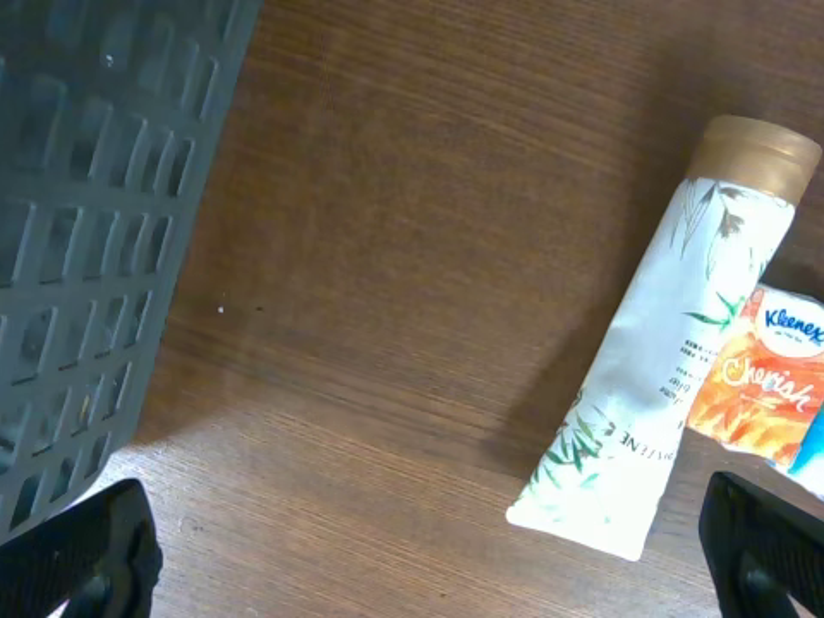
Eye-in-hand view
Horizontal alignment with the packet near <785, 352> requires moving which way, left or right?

right

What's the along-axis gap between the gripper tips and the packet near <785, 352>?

roughly 149 millimetres

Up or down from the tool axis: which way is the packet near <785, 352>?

down

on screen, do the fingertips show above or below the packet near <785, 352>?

below

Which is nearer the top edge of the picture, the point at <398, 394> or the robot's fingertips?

the point at <398, 394>

